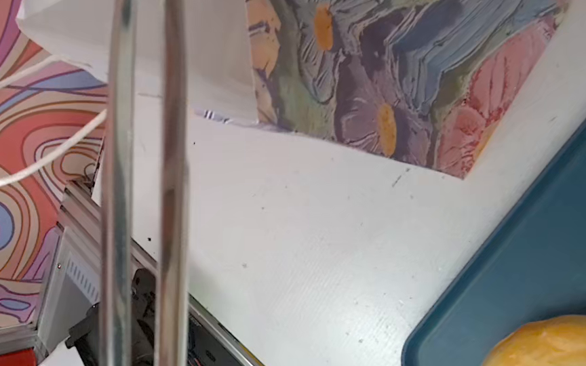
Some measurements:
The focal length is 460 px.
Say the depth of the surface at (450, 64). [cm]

31.5 centimetres

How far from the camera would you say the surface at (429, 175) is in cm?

42.0 centimetres

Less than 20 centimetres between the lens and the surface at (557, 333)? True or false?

False

